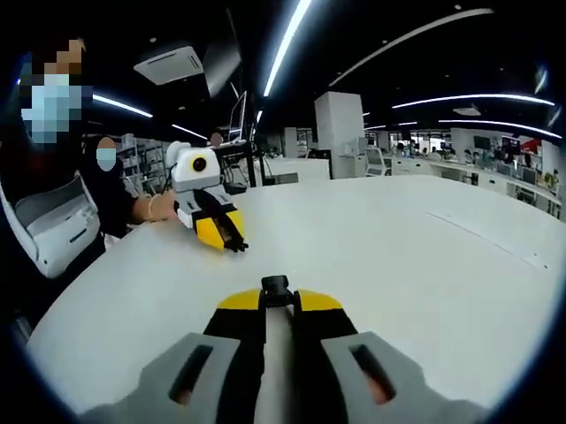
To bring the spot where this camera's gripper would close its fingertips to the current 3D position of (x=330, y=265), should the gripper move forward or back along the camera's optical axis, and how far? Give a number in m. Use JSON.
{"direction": "forward", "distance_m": 0.048}

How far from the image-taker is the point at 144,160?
4.08m

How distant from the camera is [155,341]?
0.279ft

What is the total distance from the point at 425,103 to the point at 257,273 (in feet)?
19.94

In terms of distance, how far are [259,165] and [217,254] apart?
1.68 meters

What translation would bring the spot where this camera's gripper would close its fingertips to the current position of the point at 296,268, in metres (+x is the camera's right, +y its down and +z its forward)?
(0.002, 0.002, 0.050)

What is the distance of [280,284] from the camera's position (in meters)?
0.14

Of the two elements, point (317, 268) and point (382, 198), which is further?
point (382, 198)

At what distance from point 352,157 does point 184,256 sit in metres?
4.90

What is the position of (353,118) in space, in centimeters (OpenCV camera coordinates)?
(201.0, -261.7, 456.5)

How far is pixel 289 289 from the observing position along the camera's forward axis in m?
0.15

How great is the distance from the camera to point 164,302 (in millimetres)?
128

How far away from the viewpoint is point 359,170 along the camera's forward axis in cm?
383.9

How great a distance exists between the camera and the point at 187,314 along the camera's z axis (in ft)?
0.39

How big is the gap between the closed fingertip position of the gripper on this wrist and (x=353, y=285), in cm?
5.1

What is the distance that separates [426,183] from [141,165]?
577.6 centimetres

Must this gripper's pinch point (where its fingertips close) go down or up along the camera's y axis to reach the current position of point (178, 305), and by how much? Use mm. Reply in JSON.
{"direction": "down", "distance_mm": 27}

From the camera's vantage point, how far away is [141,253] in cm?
21.9

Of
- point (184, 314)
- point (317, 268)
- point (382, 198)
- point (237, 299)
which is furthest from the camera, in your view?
point (382, 198)

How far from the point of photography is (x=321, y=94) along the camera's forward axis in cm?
459.3

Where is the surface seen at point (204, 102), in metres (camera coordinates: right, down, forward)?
(-2.122, -2.949, 4.096)

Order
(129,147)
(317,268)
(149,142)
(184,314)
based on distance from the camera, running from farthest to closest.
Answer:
1. (149,142)
2. (129,147)
3. (317,268)
4. (184,314)

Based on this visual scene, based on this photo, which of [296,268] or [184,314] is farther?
[296,268]

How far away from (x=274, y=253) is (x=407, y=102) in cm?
588.8

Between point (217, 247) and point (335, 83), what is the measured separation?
16.882 ft

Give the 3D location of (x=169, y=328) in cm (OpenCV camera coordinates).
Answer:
(-8.7, 9.0, 10.1)

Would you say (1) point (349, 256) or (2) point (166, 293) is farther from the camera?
(1) point (349, 256)
